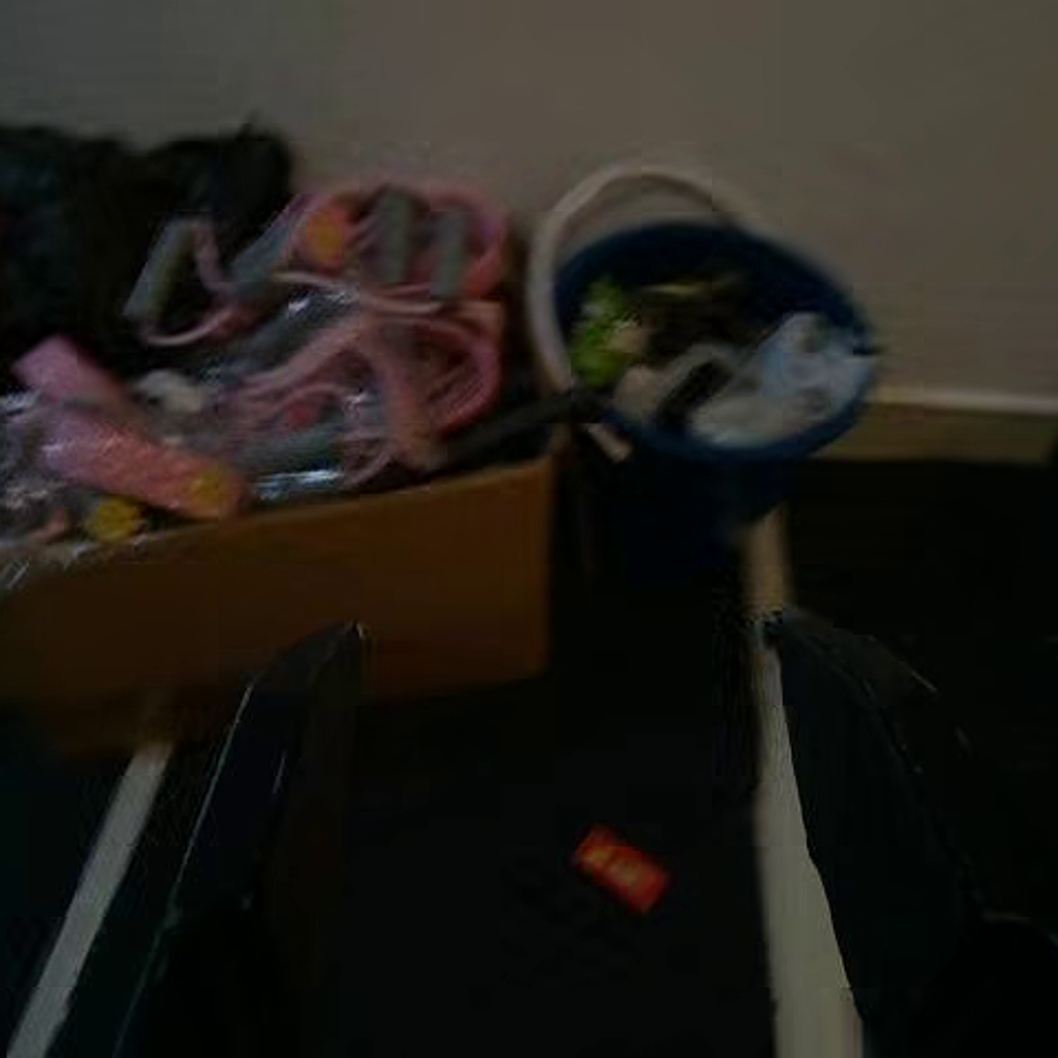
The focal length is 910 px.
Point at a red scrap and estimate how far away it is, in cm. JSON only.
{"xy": [622, 867], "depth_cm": 83.8}
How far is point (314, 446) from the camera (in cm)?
70.0
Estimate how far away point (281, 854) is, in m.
0.073
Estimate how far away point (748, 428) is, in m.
0.827
